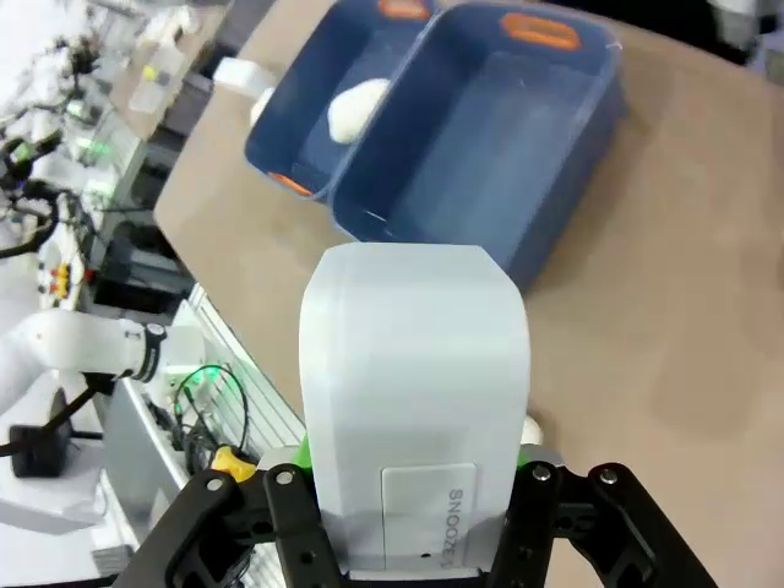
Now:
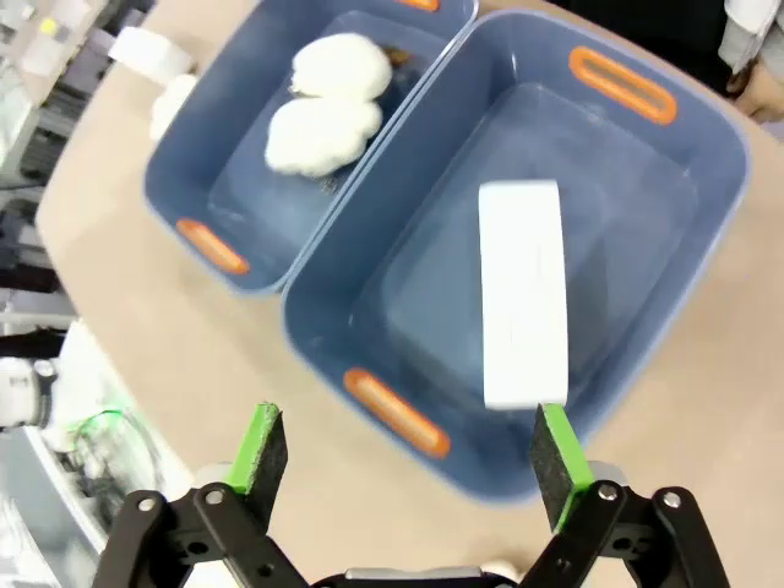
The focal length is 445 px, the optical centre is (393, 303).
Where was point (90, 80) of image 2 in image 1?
[187, 122]
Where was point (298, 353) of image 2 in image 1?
[338, 225]
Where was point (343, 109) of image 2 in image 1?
[373, 88]
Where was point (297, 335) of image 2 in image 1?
[342, 221]
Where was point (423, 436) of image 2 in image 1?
hidden
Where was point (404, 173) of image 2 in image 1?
[409, 117]
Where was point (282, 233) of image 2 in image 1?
hidden
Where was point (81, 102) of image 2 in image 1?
[182, 142]
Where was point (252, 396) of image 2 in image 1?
hidden
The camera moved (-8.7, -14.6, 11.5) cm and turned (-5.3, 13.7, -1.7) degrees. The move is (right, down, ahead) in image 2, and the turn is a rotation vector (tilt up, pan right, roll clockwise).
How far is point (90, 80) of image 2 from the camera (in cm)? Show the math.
In image 1: (187, 122)
Lens distortion: too large to triangulate
Depth ~ 197.2 cm
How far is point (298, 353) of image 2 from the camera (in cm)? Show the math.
In image 1: (338, 225)
Lens distortion: small
With the camera's turn undone = (338, 225) rotated by (5.3, -13.7, 1.7) degrees = (225, 172)
Shift in y = 172 - 353 = -181 px
Pixels from centre = 172 - 303 = -131 px
Depth = (focal length * move down - pixels from centre * move ahead) / shift = (445 * (-14.6) - (-131) * 11.5) / (-181) = (-6497 - (-1506.5)) / (-181) = -4990.5 / (-181) = 27.6 cm
